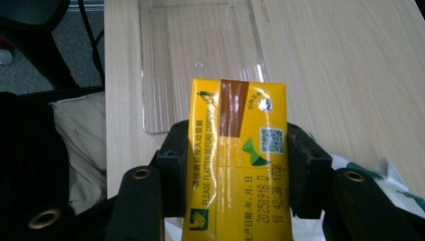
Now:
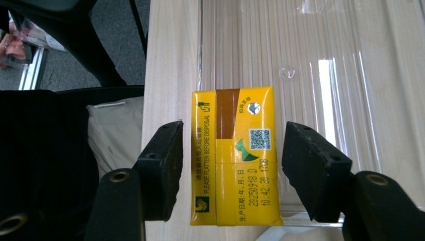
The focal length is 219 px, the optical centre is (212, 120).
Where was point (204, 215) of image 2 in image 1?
moved
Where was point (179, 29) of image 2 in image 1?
[127, 38]
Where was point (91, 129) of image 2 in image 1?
[57, 118]
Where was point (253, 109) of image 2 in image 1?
moved
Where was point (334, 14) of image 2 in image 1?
[227, 28]
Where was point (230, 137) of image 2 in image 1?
moved
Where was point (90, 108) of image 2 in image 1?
[53, 104]
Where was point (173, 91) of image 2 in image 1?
[126, 79]
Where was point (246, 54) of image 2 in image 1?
[173, 54]
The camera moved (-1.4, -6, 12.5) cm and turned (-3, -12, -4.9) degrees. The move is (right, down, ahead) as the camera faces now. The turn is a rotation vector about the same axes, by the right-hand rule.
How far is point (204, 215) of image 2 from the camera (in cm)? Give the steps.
In image 1: it moved, so can't triangulate
Depth by eye ~ 9.5 cm
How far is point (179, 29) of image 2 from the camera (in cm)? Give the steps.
In image 1: (127, 38)
Lens distortion: small
Corrected for the turn = (127, 38) rotated by (3, 12, 4.9) degrees = (183, 25)
Shift in x = 183 - 179 = 4 px, too small to triangulate
Depth by eye ~ 25.2 cm
